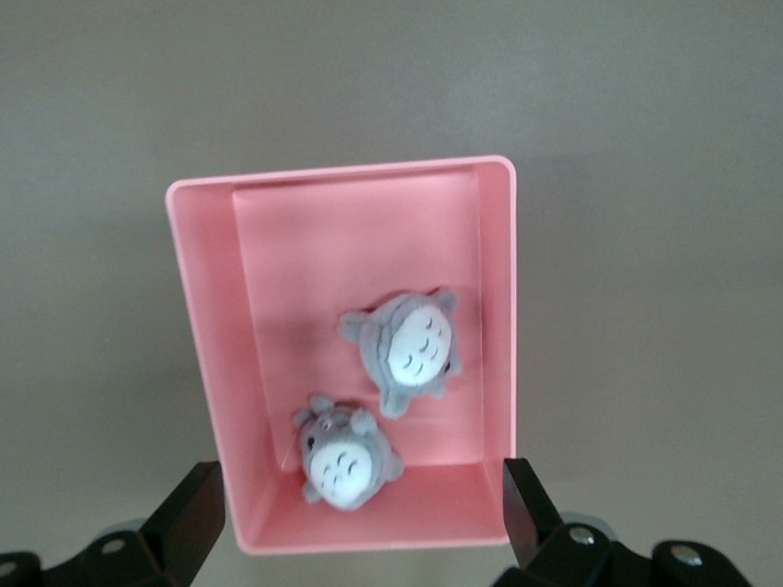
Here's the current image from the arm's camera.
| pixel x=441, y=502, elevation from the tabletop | 50 millimetres |
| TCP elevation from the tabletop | 284 millimetres |
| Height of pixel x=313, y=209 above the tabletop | 0 millimetres |
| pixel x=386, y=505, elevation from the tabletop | 51 millimetres |
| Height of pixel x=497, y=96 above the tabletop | 0 millimetres |
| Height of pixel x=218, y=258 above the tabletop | 41 millimetres |
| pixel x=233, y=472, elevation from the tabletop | 84 millimetres |
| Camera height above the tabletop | 424 millimetres |
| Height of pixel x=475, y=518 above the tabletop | 71 millimetres |
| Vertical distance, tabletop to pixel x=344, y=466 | 69 millimetres |
